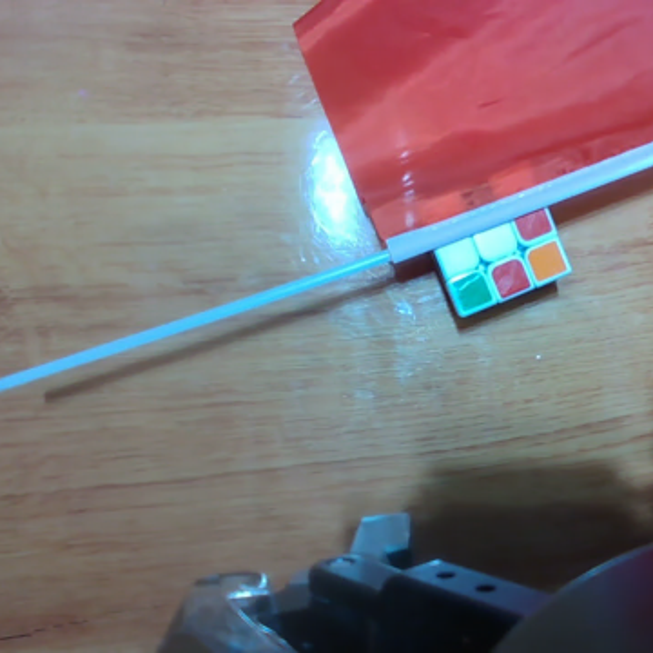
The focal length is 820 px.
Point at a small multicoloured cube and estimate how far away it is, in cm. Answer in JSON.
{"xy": [506, 262], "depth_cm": 36.9}
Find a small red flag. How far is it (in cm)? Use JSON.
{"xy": [487, 93], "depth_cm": 41.7}
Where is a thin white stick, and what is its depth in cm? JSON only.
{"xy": [245, 305], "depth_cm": 36.6}
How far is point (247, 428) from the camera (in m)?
0.427
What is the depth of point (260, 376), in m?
0.427
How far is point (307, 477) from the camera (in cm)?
42.8
